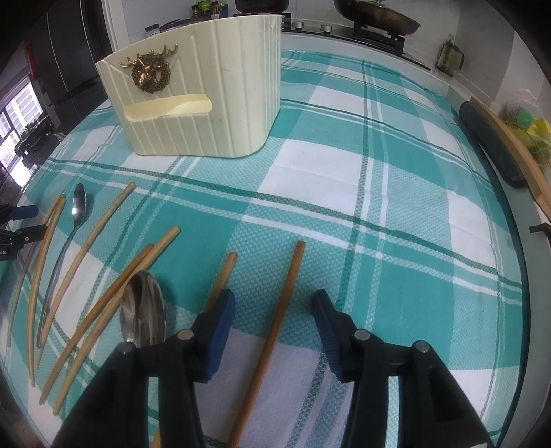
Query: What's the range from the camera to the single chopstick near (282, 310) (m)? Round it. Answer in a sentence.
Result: The camera is separated from the single chopstick near (282, 310) by 0.12 metres.
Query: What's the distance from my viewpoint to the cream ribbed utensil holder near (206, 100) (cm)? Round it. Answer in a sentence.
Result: Looking through the camera, the cream ribbed utensil holder near (206, 100) is about 12 centimetres away.
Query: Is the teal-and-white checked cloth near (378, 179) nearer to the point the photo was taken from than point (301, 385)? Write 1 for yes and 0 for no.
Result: 0
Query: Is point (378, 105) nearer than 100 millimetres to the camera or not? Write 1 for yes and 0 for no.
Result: 0
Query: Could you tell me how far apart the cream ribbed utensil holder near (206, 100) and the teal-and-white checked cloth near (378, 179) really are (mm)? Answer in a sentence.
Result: A string stretched from the cream ribbed utensil holder near (206, 100) to the teal-and-white checked cloth near (378, 179) would measure 155 millimetres.
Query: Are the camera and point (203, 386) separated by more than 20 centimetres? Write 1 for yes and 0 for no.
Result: 0
